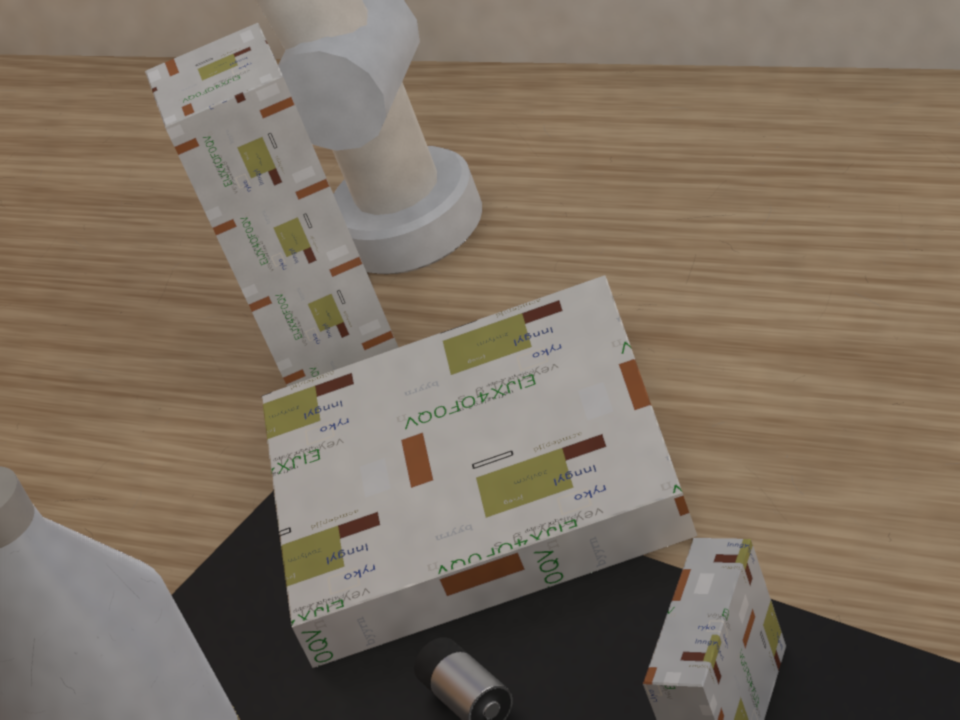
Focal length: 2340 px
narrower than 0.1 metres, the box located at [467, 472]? No.
